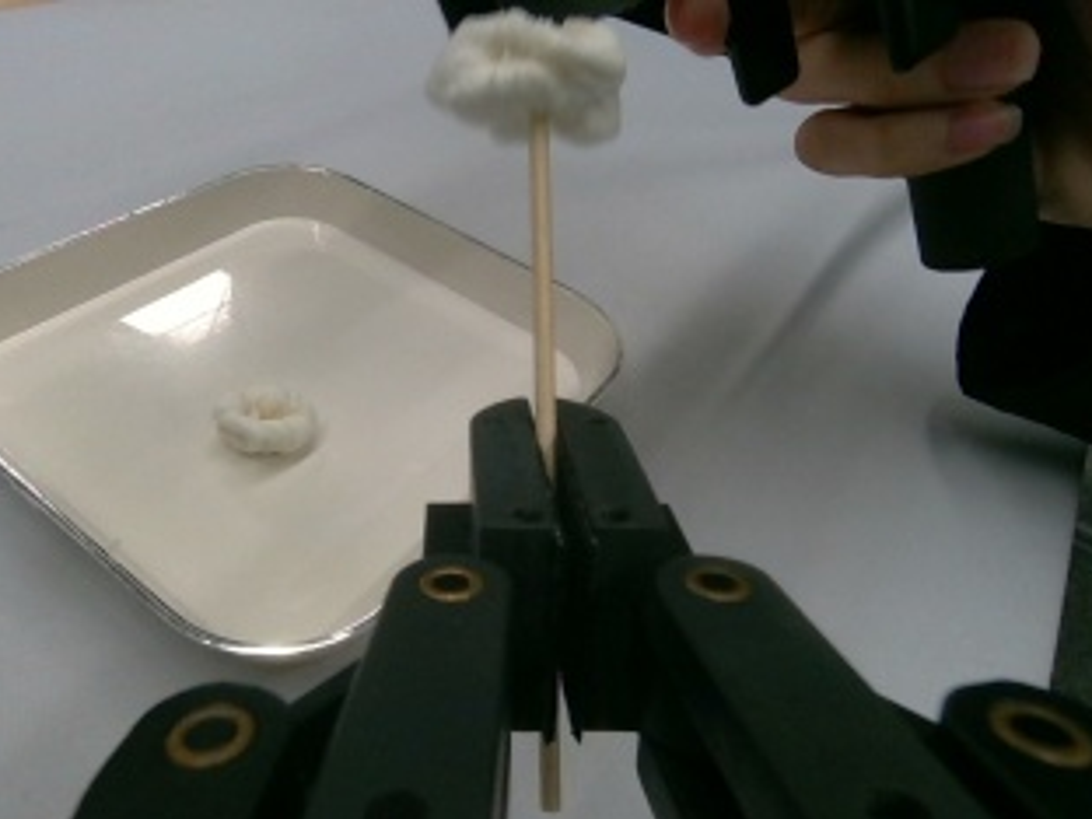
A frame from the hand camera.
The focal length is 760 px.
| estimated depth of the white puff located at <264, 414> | 193 mm |
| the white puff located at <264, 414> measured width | 24 mm |
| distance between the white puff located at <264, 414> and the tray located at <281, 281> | 71 mm |
